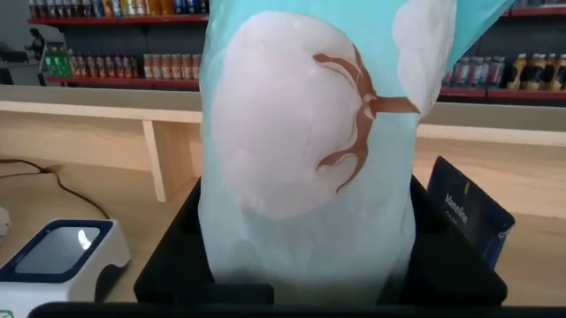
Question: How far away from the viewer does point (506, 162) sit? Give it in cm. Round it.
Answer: 44 centimeters

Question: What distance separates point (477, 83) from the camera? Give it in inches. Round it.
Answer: 62 inches

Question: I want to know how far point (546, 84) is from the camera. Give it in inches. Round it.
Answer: 58 inches

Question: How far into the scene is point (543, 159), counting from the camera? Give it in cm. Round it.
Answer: 43 centimeters

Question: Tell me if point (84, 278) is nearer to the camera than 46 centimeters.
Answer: Yep

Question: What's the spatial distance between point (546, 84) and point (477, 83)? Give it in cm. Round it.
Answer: 30 centimeters

